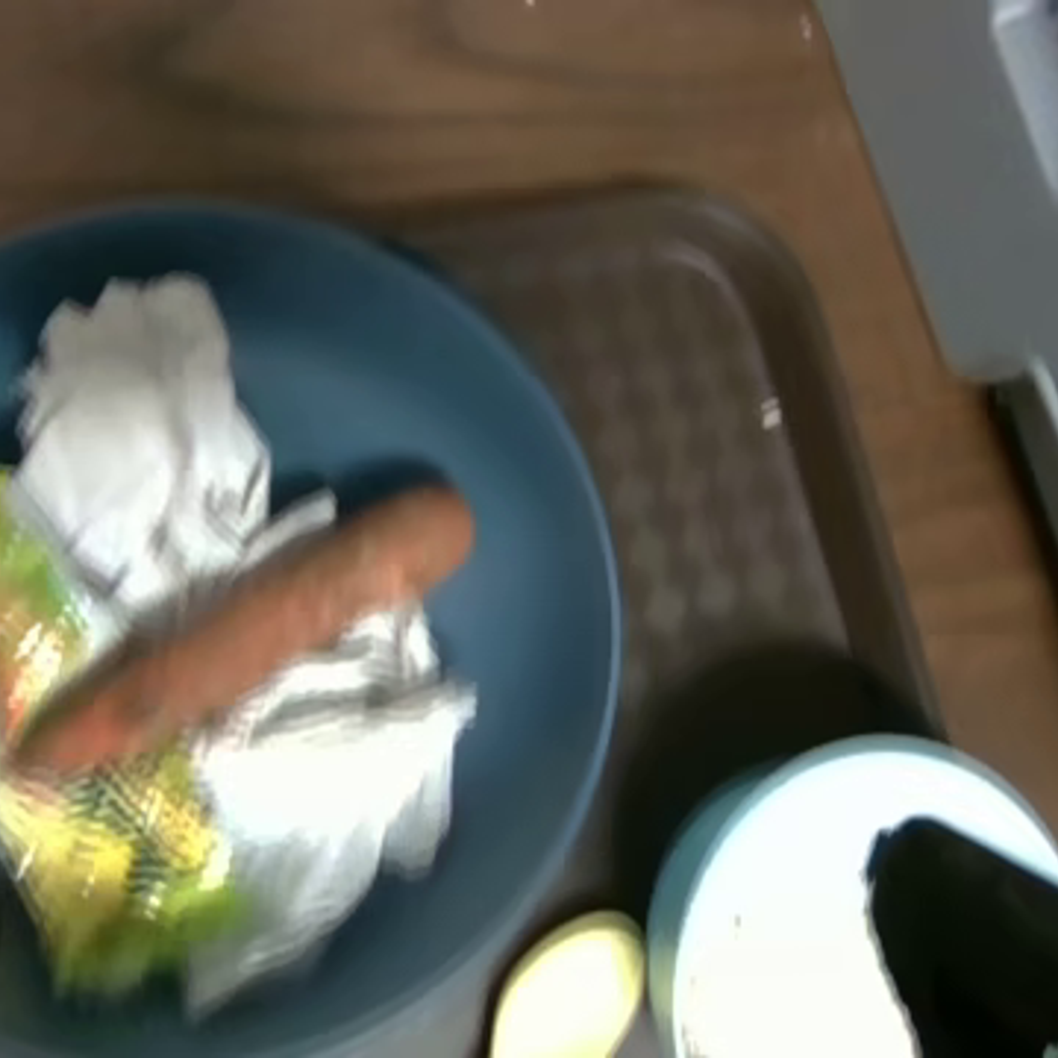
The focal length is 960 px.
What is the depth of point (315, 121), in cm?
29.1
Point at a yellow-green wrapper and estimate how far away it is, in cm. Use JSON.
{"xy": [72, 853], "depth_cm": 22.5}
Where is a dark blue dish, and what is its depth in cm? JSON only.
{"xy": [498, 442], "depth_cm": 24.6}
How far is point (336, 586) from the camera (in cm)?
23.9
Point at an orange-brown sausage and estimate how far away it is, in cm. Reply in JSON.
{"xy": [251, 624], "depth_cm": 23.1}
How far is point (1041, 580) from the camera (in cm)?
31.7
